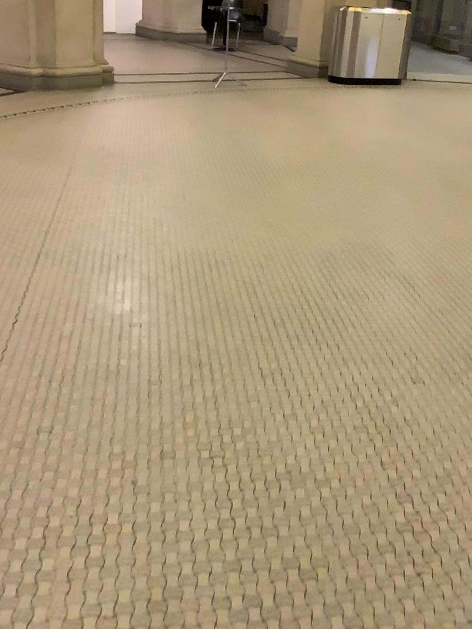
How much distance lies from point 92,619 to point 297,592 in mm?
506

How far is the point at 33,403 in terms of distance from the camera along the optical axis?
261 centimetres

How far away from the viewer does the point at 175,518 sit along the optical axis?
214cm

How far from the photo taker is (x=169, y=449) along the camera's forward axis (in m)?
2.42

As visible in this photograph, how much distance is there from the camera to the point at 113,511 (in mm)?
2143

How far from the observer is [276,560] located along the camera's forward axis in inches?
79.3

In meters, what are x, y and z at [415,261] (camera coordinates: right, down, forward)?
(1.00, -0.29, 4.07)

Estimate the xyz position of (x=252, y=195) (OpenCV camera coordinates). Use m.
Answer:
(0.11, -0.80, 4.93)

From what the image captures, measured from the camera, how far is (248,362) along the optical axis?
2.97 metres

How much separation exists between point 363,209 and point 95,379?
2632mm

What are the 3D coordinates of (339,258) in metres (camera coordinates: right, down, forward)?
(0.57, -0.31, 4.05)

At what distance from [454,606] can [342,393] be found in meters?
1.00

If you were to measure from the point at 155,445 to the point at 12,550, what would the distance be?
0.58 m

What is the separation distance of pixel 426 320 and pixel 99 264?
1630 millimetres

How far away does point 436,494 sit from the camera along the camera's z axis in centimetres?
230

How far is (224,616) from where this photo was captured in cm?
185

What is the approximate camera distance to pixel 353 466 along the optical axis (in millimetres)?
2400

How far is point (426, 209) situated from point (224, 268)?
5.87 feet
